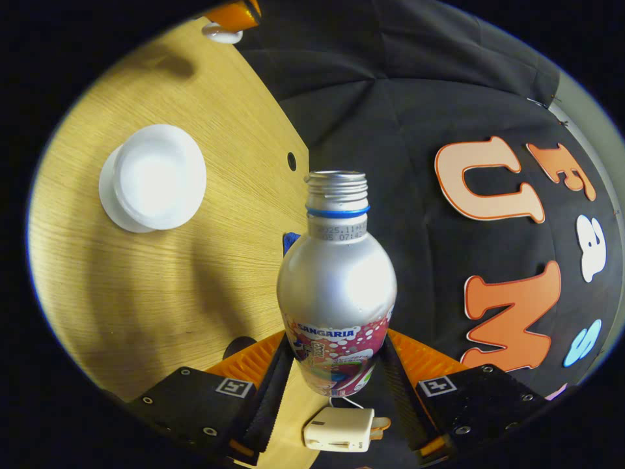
distance camera the surface at (344,94)
(in inches) Just the number. 18.5
Q: distance between the bottle near (336,280) and the surface at (377,227), in inches? Just the number. 14.8
Say the depth of the surface at (422,156). (in inches) Just the number. 15.8
Which is nearer to the camera, would you say: the surface at (437,291) or the bottle near (336,280)? bottle near (336,280)
Can you tell if the surface at (425,96) is more than 8in away from the camera? Return a boolean. True
